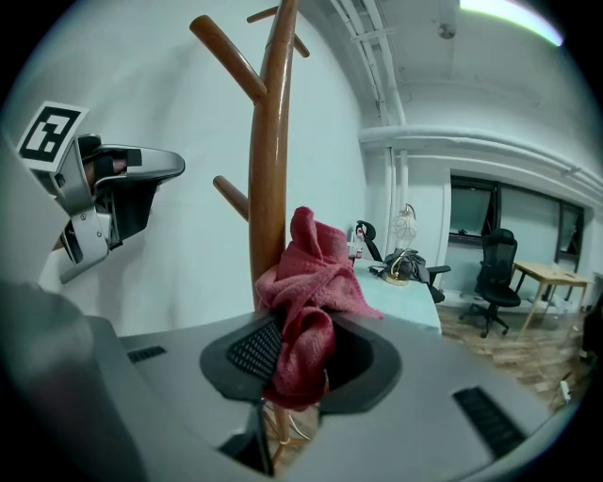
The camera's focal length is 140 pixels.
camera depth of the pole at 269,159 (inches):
4.0
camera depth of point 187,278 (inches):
11.4
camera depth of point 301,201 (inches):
25.1
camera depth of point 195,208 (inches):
11.1
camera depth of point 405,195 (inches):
54.1
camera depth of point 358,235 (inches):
41.6
